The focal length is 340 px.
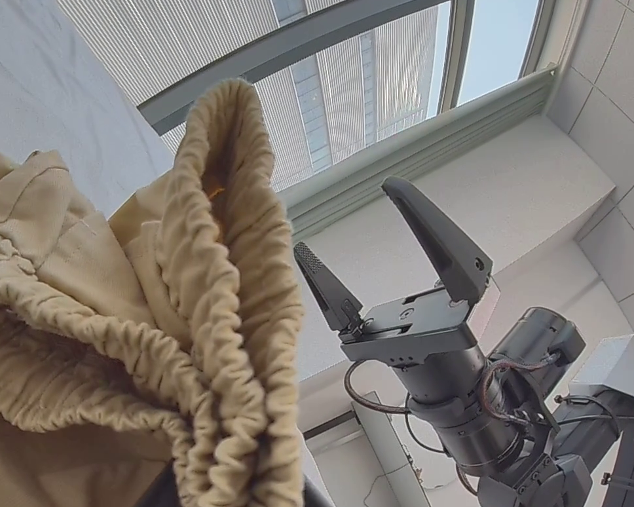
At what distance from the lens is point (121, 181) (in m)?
0.478

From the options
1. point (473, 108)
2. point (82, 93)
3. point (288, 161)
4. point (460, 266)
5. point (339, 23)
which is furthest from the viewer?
point (473, 108)

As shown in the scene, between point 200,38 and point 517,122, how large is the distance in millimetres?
2288

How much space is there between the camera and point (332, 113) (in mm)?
1640

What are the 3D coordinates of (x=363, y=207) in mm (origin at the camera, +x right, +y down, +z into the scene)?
(291, -288, 2172)

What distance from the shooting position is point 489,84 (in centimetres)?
210.6

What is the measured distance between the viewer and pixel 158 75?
1.112m

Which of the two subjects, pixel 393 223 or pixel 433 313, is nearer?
pixel 433 313

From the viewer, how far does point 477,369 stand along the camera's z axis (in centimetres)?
21.1

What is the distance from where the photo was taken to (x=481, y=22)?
165.7 cm

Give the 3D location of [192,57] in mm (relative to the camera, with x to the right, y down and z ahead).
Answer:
(-434, -759, 1144)

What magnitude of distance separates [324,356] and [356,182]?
0.987 metres

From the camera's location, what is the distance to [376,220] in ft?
7.028

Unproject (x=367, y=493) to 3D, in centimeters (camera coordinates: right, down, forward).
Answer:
(44.6, 167.3, 213.2)

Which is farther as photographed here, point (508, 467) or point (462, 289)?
point (508, 467)

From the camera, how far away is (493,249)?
2072mm

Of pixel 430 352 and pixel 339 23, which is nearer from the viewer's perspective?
pixel 430 352

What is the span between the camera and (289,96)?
142.9 cm

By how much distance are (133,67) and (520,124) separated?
2.598 meters

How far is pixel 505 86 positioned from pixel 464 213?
3.018 feet

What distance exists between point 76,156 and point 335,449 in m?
2.459

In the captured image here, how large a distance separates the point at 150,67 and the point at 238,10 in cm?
39.1

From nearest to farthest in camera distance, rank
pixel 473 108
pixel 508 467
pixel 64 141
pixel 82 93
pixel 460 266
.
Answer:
pixel 460 266 → pixel 508 467 → pixel 64 141 → pixel 82 93 → pixel 473 108
